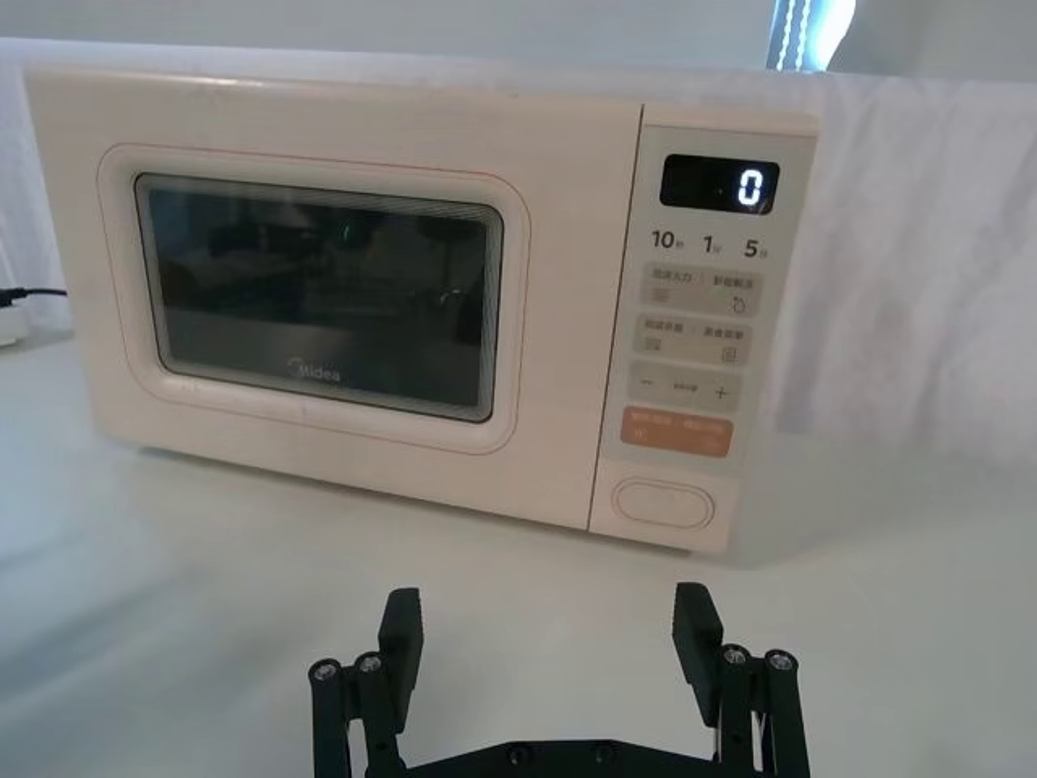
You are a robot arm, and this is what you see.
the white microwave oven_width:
23.6 cm
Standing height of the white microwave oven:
24.3 cm
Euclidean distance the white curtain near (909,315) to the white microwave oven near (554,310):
42.9 cm
